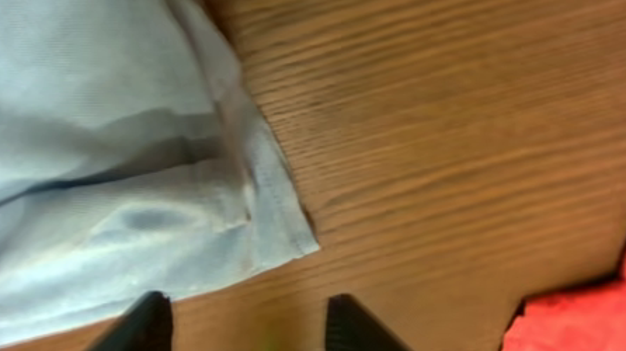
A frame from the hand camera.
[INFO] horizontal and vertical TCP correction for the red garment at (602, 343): right: 23.9 cm; down: 17.4 cm
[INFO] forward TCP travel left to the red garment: 15.3 cm
